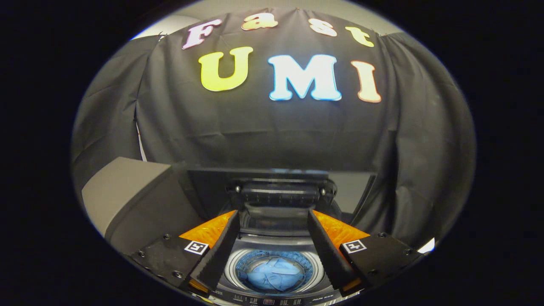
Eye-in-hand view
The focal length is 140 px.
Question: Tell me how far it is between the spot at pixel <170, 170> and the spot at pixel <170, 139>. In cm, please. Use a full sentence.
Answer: The 3D distance between the spot at pixel <170, 170> and the spot at pixel <170, 139> comes to 62.4 cm.

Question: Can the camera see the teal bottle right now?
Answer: No

